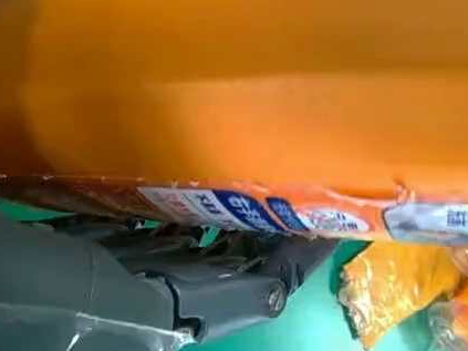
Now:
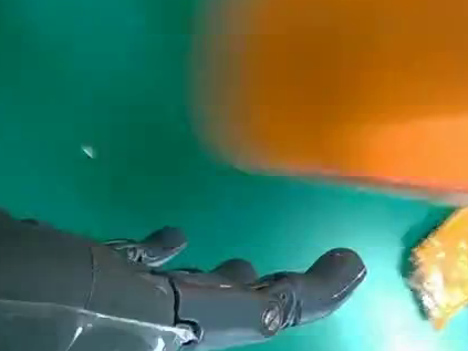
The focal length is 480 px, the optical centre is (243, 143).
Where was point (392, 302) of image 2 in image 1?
[324, 320]
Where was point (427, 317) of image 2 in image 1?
[357, 336]
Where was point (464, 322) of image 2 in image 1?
[393, 344]
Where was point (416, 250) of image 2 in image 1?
[347, 267]
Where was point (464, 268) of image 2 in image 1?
[392, 289]
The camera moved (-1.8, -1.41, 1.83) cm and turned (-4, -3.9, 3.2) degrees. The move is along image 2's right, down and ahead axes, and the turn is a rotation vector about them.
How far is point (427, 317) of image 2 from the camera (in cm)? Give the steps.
Same point in image 1: (357, 336)
Lens distortion: small
Without the rotation = (357, 336) rotated by (4, 3.9, -3.2) degrees = (399, 294)
Shift in x = 399 - 427 = -28 px
Pixels from centre = 399 - 243 = 156 px
Depth = (focal length · move right - pixels from centre · move ahead) / shift = (480 · (-1.8) - 156 · 1.83) / (-28) = (-864 - 285.48) / (-28) = -1149.48 / (-28) = 41.1 cm
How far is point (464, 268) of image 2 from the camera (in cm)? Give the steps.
Same point in image 1: (392, 289)
Lens distortion: small
Without the rotation = (392, 289) rotated by (4, 3.9, -3.2) degrees = (433, 247)
Shift in x = 433 - 464 = -31 px
Pixels from centre = 433 - 243 = 190 px
Depth = (focal length · move right - pixels from centre · move ahead) / shift = (480 · (-1.8) - 190 · 1.83) / (-31) = (-864 - 347.7) / (-31) = -1211.7 / (-31) = 39.1 cm
